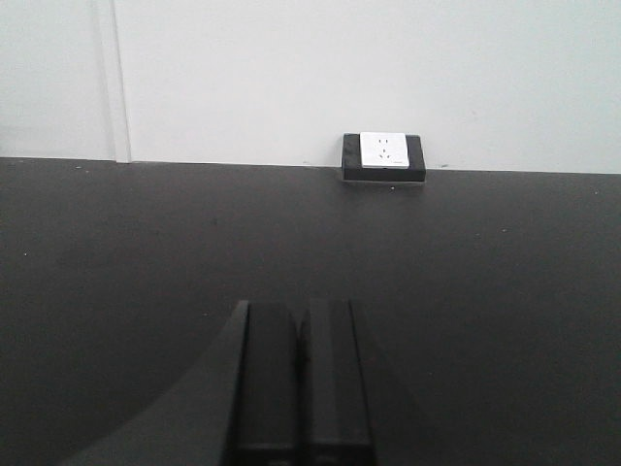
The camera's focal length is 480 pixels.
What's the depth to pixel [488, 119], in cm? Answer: Pixel [488, 119] sits about 88.0 cm away.
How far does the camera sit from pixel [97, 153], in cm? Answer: The depth is 93.3 cm.
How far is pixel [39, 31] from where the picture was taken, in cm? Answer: It's roughly 85.4 cm from the lens.
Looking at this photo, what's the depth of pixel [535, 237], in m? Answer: 0.631 m from the camera.
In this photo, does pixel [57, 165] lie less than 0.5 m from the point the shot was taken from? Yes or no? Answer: no
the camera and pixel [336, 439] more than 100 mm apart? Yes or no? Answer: no
